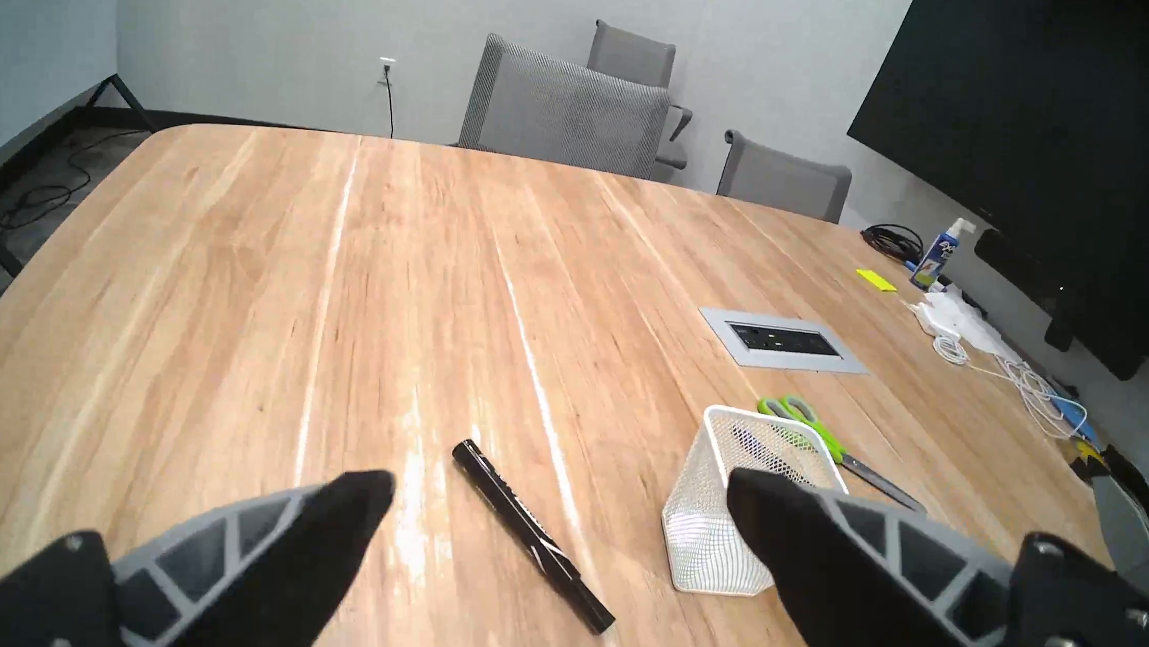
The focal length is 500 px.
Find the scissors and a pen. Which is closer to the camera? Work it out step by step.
Scissors: at (852, 462), depth ≈ 51.3 cm
Pen: at (552, 563), depth ≈ 32.8 cm
Depths: 32.8 < 51.3
Closer: pen
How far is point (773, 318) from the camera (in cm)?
74.3
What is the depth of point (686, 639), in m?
0.32
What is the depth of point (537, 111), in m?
1.14
